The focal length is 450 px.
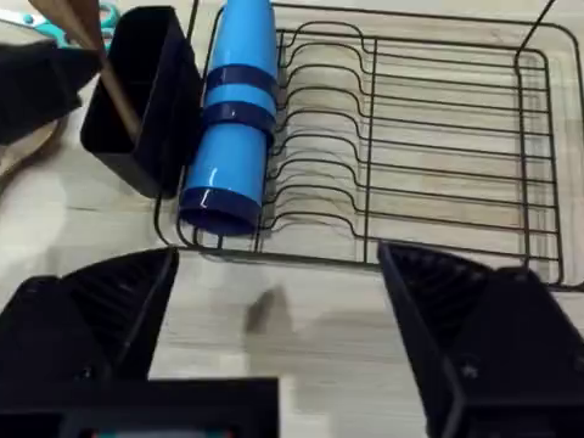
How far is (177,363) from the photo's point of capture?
0.433 meters

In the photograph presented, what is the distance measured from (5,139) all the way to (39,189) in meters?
0.281

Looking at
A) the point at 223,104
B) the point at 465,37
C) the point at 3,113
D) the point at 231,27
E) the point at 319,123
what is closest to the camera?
the point at 3,113

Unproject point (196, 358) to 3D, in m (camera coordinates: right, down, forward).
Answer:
(-0.094, 0.137, 0.434)

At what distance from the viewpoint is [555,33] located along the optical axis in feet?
1.778

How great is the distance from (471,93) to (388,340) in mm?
296

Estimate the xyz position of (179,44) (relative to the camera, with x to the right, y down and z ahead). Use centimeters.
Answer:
(-10.4, -16.2, 40.5)

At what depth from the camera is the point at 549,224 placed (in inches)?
18.61

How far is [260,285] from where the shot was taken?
0.455 meters

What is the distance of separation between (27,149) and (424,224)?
0.438m

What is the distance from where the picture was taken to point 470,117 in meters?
0.509

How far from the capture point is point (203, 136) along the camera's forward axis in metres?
0.414

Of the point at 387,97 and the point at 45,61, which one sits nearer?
the point at 45,61

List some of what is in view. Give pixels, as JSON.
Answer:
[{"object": "black utensil cup", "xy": [140, 104]}]

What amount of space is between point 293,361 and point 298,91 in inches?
11.76

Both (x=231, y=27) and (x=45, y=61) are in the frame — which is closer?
(x=45, y=61)

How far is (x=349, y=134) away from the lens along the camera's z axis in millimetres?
502

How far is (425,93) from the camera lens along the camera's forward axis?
51.8 centimetres
